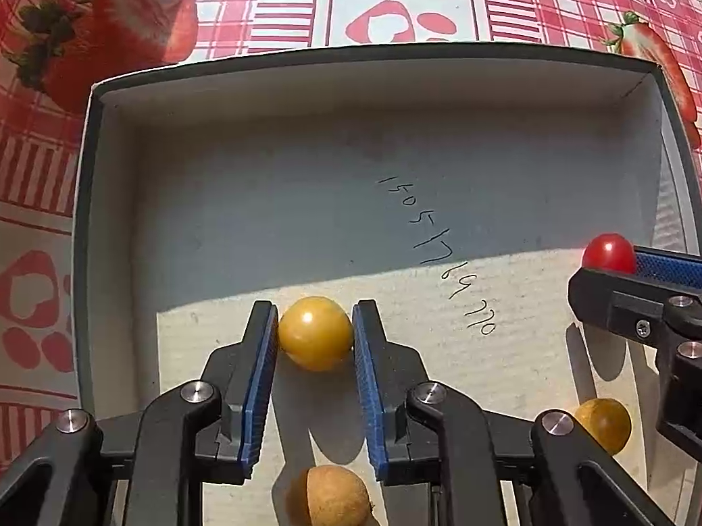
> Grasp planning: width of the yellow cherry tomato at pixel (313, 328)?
0.021 m
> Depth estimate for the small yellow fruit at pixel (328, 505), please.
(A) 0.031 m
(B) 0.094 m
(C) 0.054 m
B
